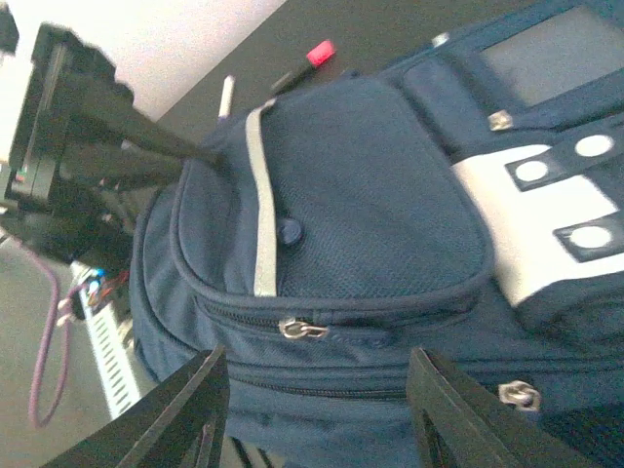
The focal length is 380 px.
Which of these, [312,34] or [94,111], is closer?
[94,111]

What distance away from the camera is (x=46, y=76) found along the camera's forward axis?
20.0 cm

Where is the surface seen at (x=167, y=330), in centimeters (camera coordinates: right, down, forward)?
(-7.1, 4.8, 19.2)

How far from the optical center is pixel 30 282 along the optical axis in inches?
23.79

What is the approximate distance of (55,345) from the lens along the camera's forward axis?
50.3 cm

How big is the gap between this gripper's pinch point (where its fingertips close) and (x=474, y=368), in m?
0.106

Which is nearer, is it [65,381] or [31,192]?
[31,192]

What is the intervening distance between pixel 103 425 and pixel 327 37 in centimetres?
58.3

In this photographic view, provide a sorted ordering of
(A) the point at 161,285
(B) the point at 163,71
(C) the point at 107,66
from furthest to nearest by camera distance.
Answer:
(B) the point at 163,71 → (C) the point at 107,66 → (A) the point at 161,285

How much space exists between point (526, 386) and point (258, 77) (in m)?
0.559

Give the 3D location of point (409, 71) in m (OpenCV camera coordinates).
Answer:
(0.089, -0.142, 0.330)

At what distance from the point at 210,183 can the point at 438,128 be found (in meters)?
0.175

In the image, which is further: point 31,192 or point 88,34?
point 88,34

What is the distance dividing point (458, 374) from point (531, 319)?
123 mm

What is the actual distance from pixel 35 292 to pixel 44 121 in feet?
1.633

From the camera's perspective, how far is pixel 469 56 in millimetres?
325

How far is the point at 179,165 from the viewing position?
22.1 cm

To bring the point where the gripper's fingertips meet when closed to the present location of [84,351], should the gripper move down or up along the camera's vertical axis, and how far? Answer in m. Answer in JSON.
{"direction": "down", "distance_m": 0.112}

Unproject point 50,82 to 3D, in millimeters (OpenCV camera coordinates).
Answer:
(-137, -81, 200)

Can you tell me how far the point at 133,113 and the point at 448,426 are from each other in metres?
0.218

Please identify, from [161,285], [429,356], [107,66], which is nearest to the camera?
[429,356]

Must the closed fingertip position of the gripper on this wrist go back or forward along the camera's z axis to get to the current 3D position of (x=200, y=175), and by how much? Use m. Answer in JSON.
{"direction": "forward", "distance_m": 0.116}

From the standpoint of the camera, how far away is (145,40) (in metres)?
0.621

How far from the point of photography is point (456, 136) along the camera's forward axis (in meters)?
0.271

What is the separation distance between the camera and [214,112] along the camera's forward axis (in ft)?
1.977

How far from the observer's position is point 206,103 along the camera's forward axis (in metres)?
0.626

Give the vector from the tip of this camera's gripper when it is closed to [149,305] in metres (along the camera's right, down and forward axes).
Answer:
(-0.086, 0.004, 0.104)
